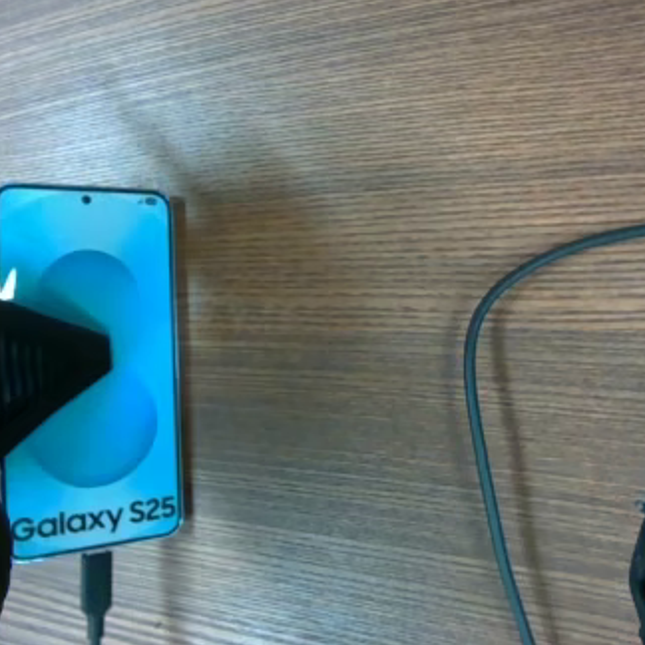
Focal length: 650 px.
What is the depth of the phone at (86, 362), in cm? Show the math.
True span ≈ 13.8 cm
Edges: (80, 187), (93, 547)
Span in the image = √((93 - 80)² + (547 - 187)²) = 360 px
Distance = focal length · true span / span in the image = 650 · 13.8 / 360 = 24.9 cm
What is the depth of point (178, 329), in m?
0.275
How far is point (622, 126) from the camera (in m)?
0.210
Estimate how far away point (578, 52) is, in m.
0.216
